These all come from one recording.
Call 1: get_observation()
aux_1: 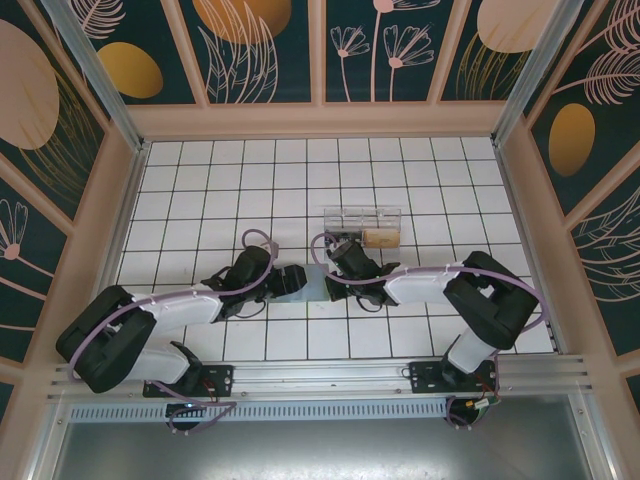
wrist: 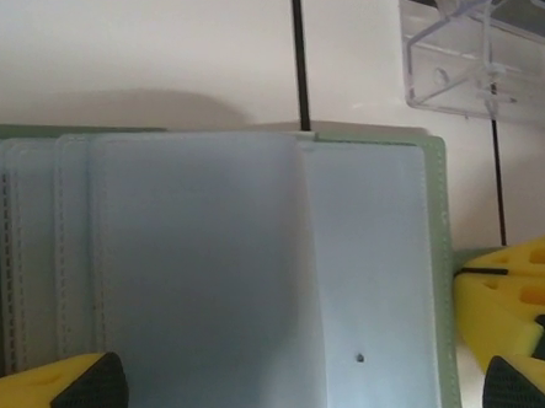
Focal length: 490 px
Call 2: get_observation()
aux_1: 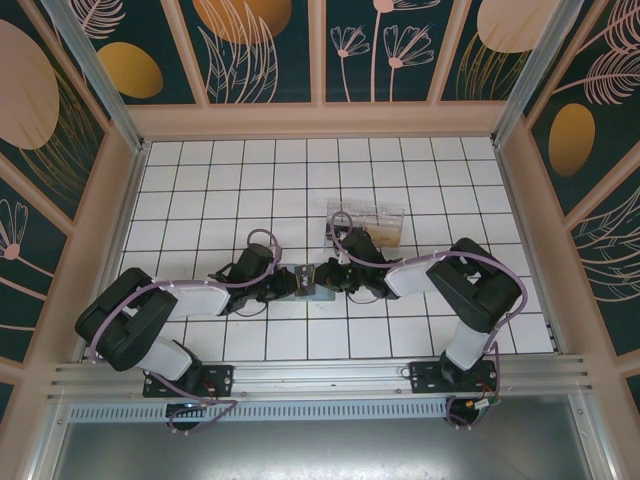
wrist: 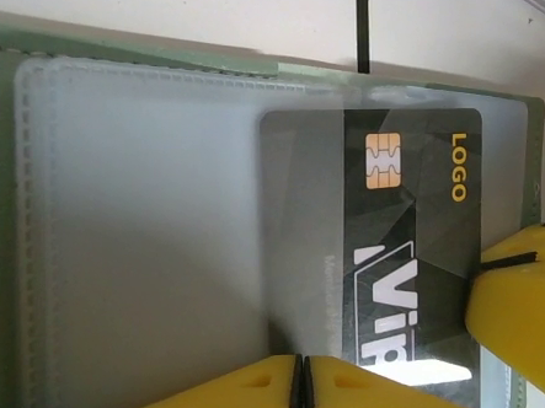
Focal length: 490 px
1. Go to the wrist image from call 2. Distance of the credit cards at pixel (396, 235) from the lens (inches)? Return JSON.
{"value_in": 3.9}
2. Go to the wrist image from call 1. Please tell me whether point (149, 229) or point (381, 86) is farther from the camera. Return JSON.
{"value": "point (381, 86)"}
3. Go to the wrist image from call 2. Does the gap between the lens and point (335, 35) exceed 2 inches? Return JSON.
{"value": true}
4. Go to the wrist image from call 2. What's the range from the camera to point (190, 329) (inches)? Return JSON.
{"value_in": 3.1}
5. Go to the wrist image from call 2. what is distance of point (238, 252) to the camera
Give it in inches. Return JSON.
{"value_in": 3.3}
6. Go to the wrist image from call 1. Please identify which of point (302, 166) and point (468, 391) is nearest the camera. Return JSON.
{"value": "point (302, 166)"}
